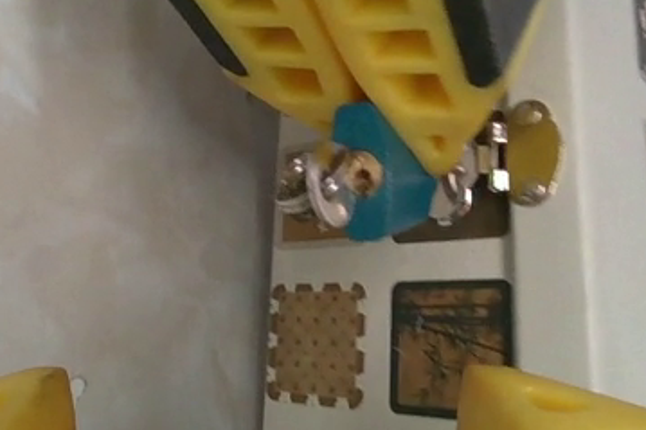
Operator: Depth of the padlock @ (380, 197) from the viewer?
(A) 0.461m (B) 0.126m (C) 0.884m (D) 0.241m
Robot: (B)
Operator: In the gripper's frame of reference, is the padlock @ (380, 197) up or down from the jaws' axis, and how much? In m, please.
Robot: Up: 0.008m
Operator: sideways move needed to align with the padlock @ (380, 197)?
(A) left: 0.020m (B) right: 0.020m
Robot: (B)
